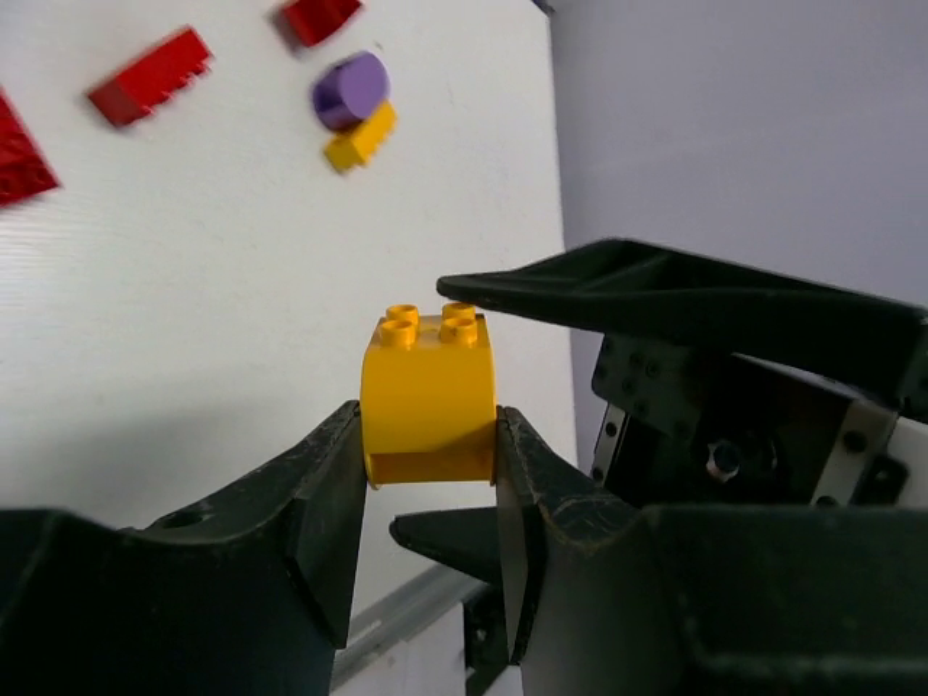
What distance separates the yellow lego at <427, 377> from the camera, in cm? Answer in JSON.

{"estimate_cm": 13.5}

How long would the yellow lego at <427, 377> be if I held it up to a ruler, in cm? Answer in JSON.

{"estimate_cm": 4.4}

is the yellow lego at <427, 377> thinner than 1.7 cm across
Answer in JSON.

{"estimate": false}

